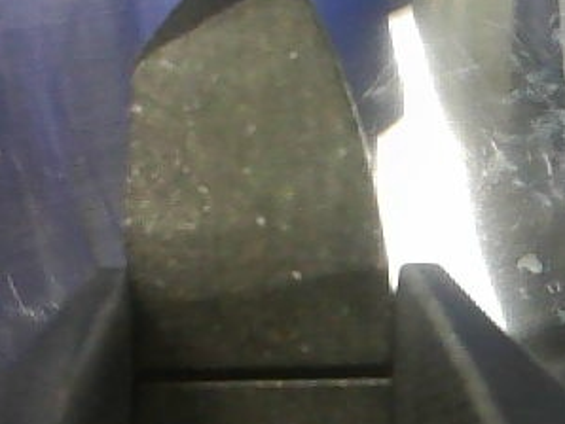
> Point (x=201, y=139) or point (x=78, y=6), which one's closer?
Point (x=201, y=139)
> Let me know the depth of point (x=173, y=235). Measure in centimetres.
Approximately 11.3 cm
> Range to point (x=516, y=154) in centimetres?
Approximately 44.6 cm
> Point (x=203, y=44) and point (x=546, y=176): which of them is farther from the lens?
Point (x=546, y=176)
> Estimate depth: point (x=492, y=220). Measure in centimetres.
Approximately 41.9 cm
